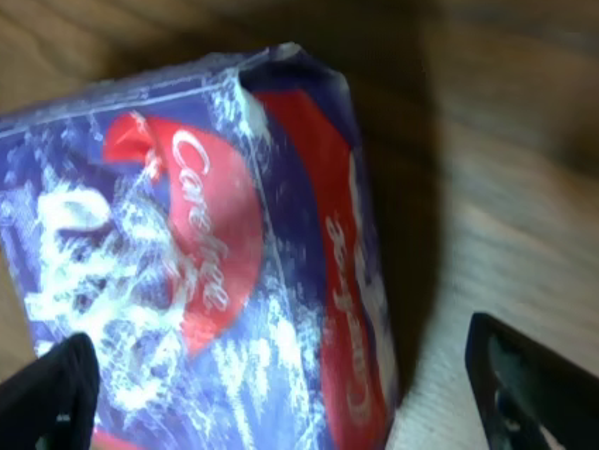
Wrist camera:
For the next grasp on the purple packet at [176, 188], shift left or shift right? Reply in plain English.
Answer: Relative to the end effector, the purple packet at [176, 188] falls on the left.
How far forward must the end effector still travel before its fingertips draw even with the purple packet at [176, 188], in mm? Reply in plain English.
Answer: Measured along the approach axis, the fingertips are short of the purple packet at [176, 188] by 21 millimeters.
